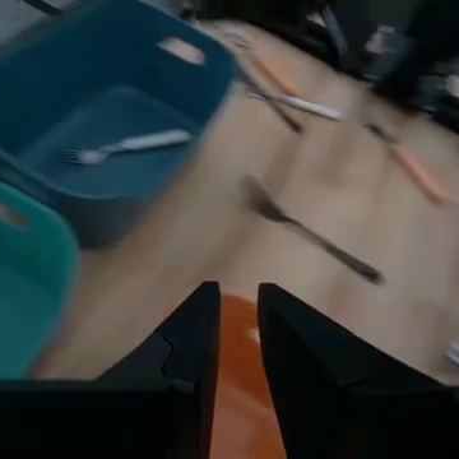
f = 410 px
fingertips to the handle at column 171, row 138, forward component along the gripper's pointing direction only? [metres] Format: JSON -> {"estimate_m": 0.438}
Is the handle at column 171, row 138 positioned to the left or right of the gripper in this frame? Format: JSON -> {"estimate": "left"}
